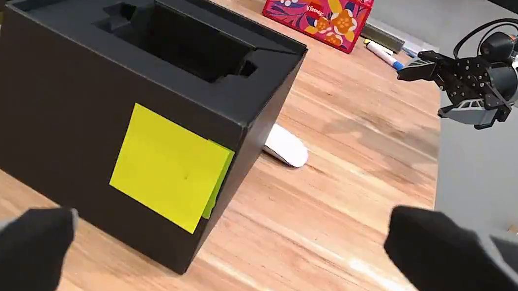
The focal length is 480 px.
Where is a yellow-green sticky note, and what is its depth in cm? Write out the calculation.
Pixel: (170, 173)
Endpoints: (120, 146), (216, 194)
Size in pixels = sqrt((216 - 120)^2 + (194 - 146)^2) = 107 px
Actual size ≈ 8.1 cm
Depth = focal length * actual size / size in pixels = 480 * 8.1 / 107 = 36.3 cm
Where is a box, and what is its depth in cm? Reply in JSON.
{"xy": [64, 109], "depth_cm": 36.4}
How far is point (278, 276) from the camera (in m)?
0.422
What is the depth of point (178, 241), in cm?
36.9
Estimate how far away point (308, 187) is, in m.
0.563
